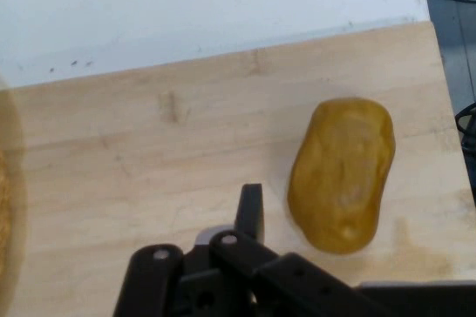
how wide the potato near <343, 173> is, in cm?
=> Approx. 5.4 cm
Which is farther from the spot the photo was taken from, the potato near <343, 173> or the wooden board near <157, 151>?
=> The wooden board
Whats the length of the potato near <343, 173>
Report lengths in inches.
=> Approx. 3.6 in
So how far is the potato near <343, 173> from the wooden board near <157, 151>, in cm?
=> Approx. 13.6 cm
